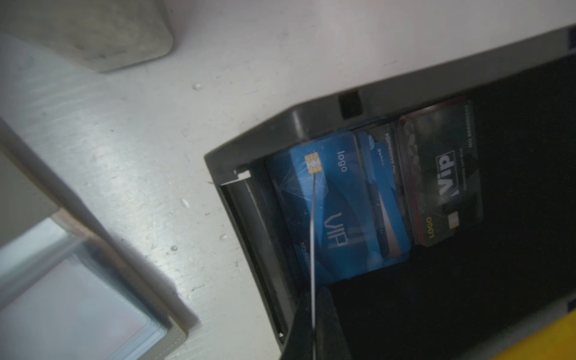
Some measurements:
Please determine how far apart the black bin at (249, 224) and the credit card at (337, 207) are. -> Approximately 2.2 inches
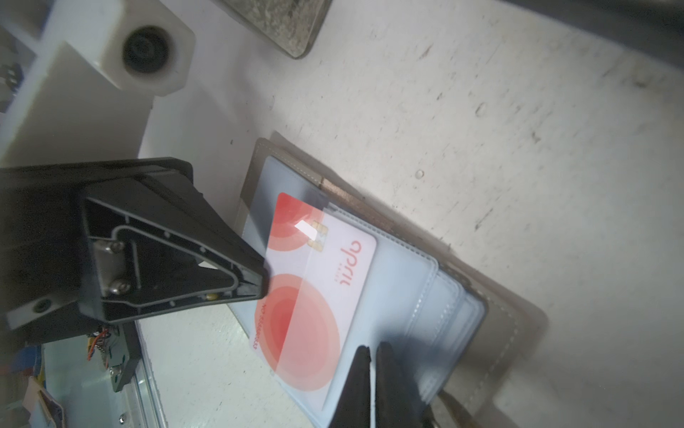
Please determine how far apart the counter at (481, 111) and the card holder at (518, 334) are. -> Approximately 2.8 inches
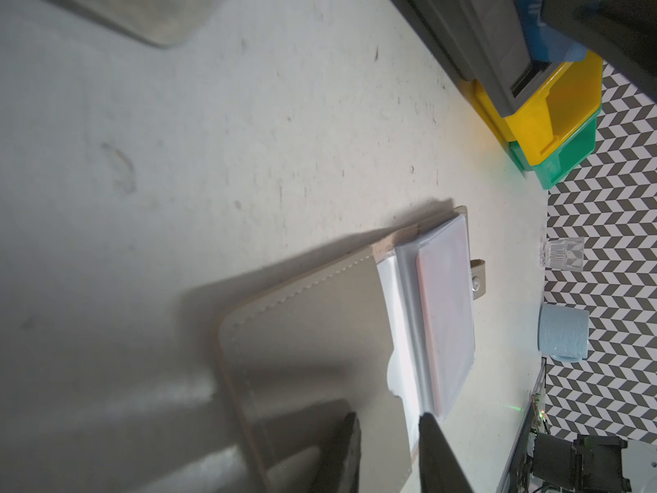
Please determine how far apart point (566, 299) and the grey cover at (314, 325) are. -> Approximately 30.6 inches
